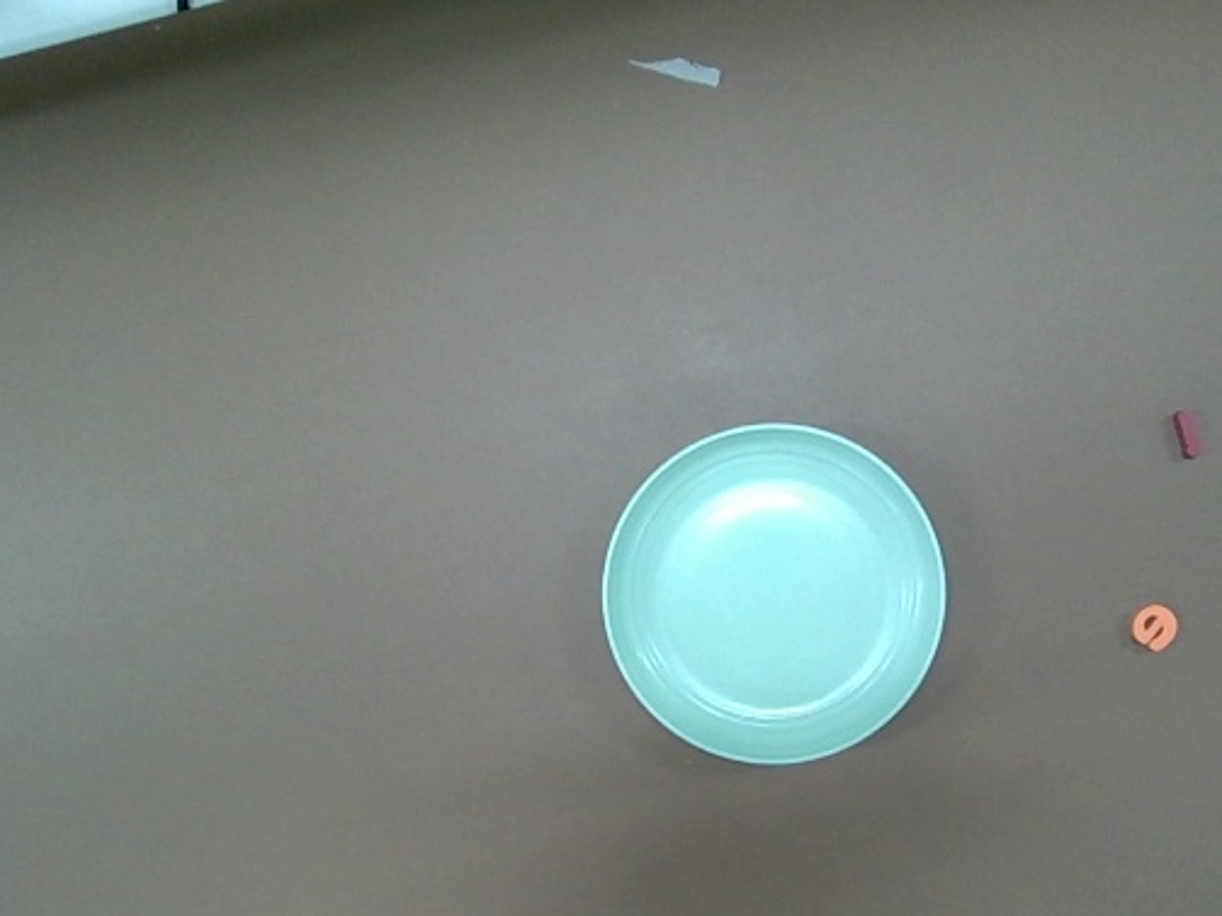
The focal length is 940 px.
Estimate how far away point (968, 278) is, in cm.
54.9
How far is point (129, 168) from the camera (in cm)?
56.8
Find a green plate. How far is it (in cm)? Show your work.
Pixel: (776, 574)
Opposite edges: (603, 595), (946, 595)
Apparent span = 946 − 603 = 343 px
True span ≈ 19.8 cm
Depth = focal length × true span ÷ apparent span = 940 × 19.8 ÷ 343 = 54.3 cm
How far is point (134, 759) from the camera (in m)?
0.594
